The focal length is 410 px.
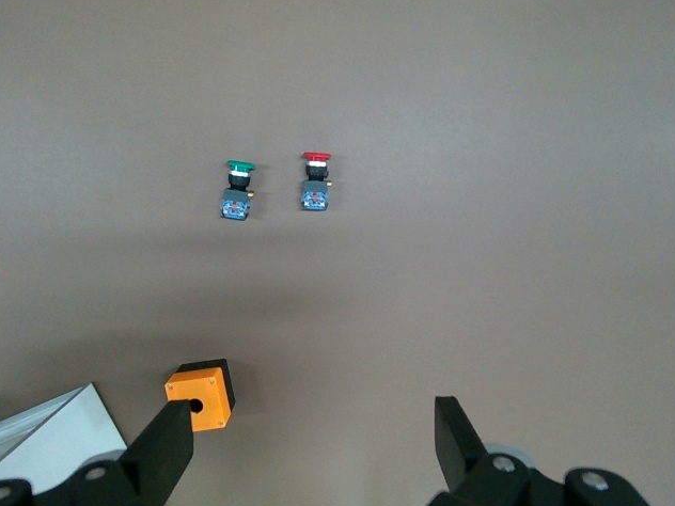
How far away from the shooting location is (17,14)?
0.547m

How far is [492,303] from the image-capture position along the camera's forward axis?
2.041 feet

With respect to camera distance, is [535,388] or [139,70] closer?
[139,70]

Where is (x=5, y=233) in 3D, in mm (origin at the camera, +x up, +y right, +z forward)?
(29, -480, 596)

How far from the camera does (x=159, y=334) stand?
626mm

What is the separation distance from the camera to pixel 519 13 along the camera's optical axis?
550 millimetres

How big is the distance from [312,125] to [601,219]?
1.456 ft

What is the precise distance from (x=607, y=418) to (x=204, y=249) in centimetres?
68.9

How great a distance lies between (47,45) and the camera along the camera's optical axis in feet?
1.815

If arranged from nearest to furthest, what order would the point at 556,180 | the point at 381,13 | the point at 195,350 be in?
the point at 381,13, the point at 556,180, the point at 195,350

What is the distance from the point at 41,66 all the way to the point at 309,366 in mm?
562

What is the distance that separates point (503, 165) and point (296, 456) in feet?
1.809

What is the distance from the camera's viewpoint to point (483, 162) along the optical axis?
58.5 cm

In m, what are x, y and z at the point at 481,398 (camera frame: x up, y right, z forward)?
(-0.231, 0.228, 0.649)

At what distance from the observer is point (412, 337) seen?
631 millimetres

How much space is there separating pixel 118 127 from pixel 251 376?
409 millimetres

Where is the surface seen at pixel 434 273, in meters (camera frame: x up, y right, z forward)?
(-0.031, 0.143, 0.613)

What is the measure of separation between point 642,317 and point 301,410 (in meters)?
0.548

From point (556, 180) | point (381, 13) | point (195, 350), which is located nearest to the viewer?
point (381, 13)

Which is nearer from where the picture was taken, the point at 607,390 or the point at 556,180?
the point at 556,180

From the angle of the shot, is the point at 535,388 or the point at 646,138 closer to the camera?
the point at 646,138

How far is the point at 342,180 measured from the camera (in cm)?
58.9

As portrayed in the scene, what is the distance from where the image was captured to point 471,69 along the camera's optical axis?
0.563 meters
